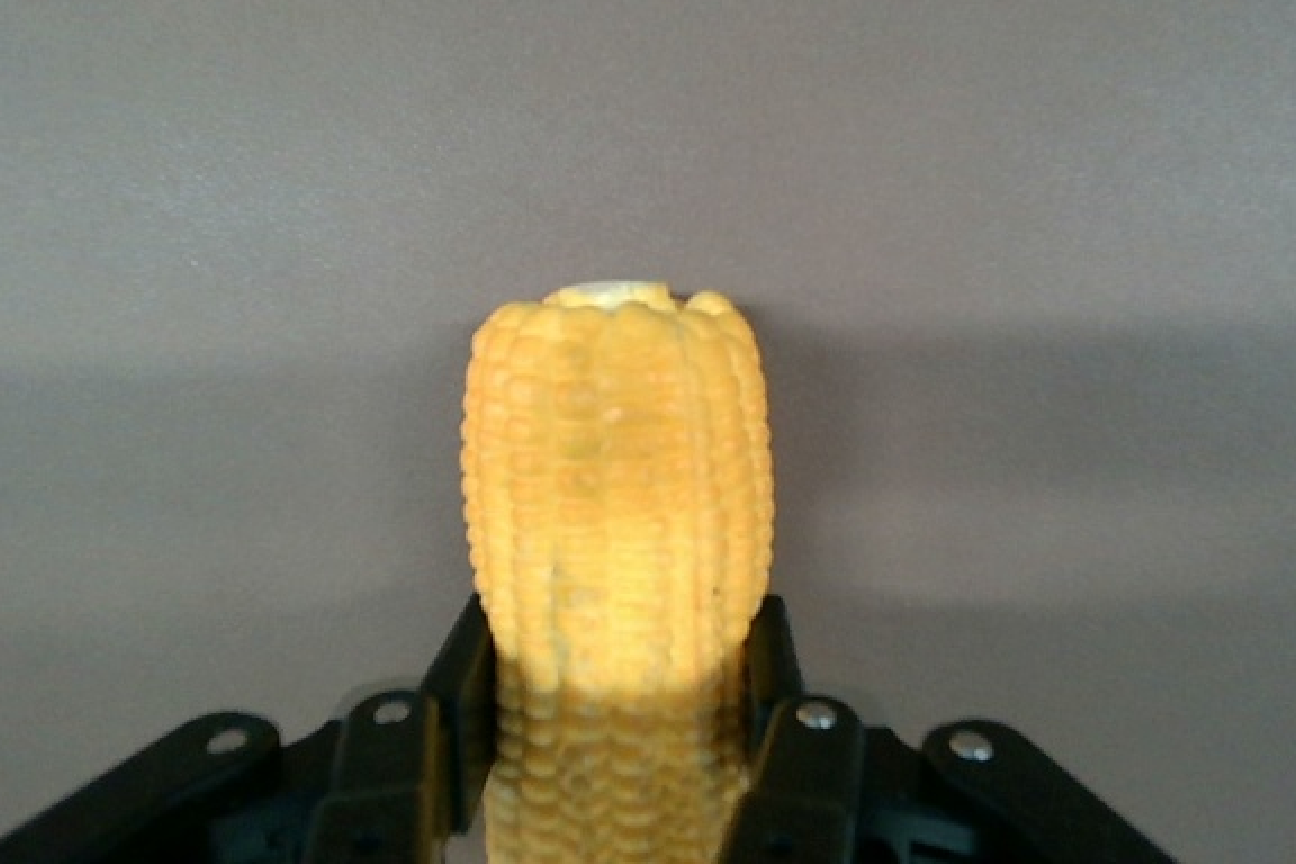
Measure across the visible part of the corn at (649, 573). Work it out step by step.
Actual span ≈ 4.7 cm
Edge pixels: (475, 573), (766, 573)
Span in pixels = 766 − 475 = 291 px
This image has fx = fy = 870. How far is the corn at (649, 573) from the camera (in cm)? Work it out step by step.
Depth = focal length × actual span / span in pixels = 870 × 4.7 / 291 = 14.1 cm
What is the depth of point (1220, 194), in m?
0.164
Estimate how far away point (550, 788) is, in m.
0.133
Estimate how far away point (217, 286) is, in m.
0.172
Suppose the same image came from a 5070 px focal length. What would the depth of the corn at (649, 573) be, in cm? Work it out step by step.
Depth = focal length × actual span / span in pixels = 5070 × 4.7 / 291 = 81.9 cm
